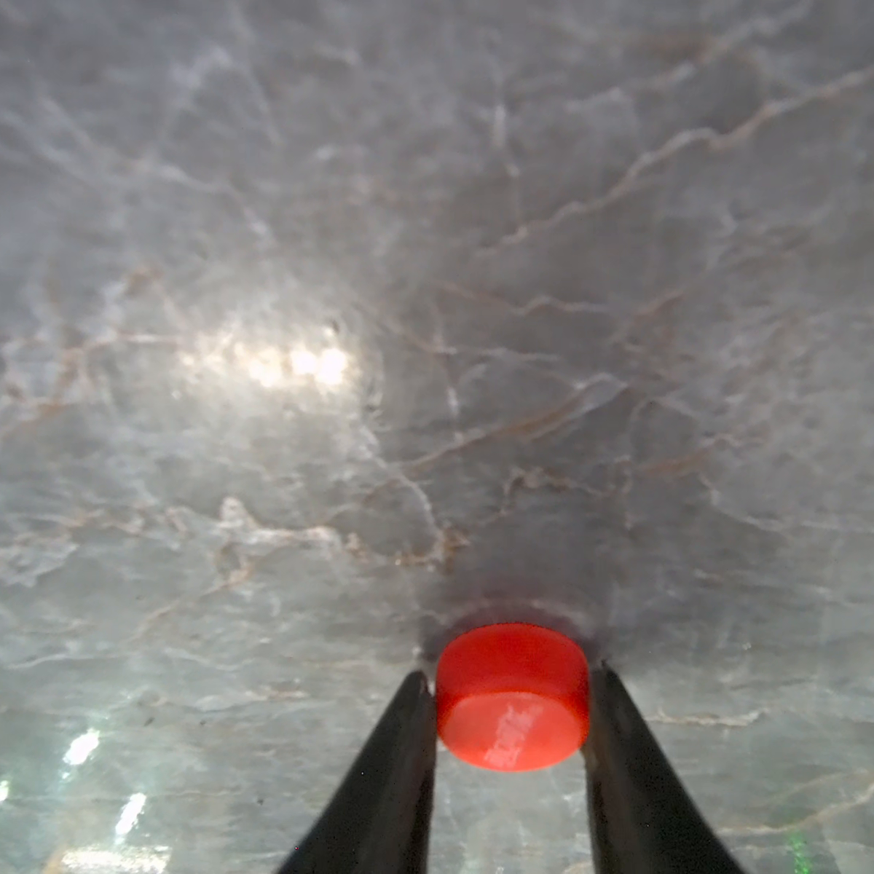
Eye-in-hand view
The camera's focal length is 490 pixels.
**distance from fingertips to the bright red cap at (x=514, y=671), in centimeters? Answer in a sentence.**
Right now, the bright red cap at (x=514, y=671) is 1.6 centimeters from the gripper tips.

